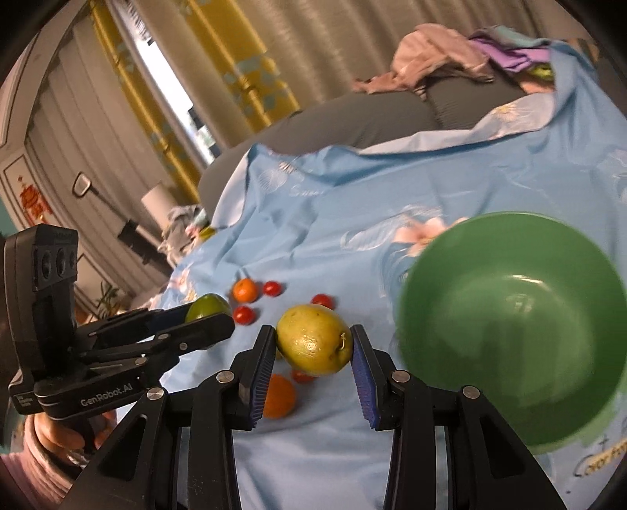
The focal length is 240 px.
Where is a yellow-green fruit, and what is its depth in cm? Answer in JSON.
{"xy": [314, 339], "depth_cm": 9.6}
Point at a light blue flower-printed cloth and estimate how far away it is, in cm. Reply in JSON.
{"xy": [314, 224], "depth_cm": 46.1}
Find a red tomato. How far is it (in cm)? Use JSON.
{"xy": [242, 314], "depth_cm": 34.0}
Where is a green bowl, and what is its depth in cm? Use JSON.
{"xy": [512, 305], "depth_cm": 17.5}
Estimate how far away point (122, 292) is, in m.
1.921
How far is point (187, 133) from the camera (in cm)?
90.3
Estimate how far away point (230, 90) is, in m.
0.831
